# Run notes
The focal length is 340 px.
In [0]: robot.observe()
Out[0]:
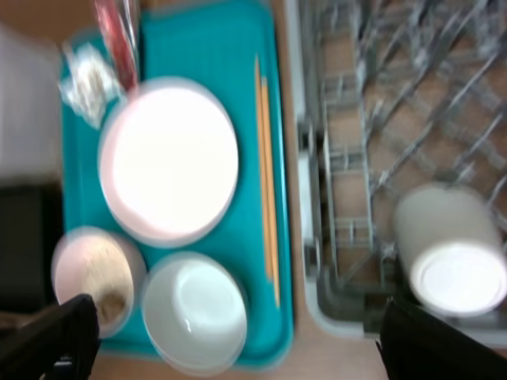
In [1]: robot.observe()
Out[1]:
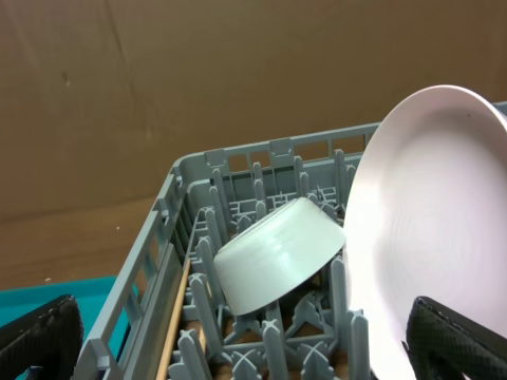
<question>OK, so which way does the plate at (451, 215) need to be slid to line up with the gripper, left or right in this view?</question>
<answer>left</answer>
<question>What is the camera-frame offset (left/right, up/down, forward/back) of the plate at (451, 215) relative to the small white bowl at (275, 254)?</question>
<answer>107 mm right, then 29 mm up, then 27 mm back</answer>
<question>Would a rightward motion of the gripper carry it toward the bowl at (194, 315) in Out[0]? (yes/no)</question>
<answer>no</answer>
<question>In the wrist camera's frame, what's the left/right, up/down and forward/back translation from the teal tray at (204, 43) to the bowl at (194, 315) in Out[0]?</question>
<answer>11 mm left, then 322 mm down, then 1 mm back</answer>
